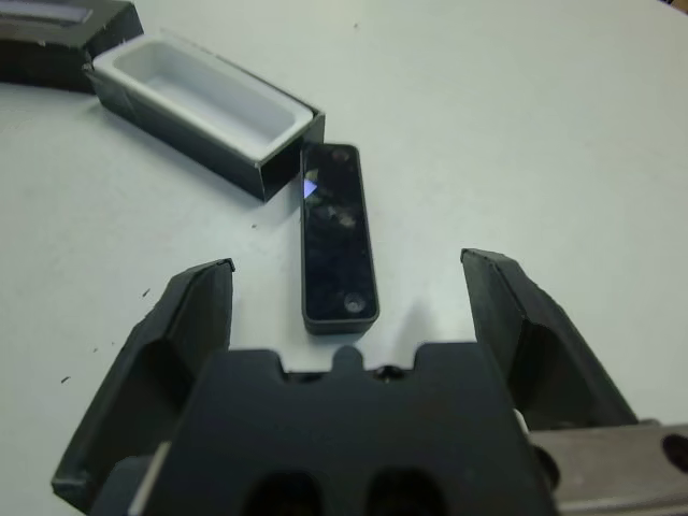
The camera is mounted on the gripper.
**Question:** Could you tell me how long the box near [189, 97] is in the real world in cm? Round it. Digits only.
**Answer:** 10

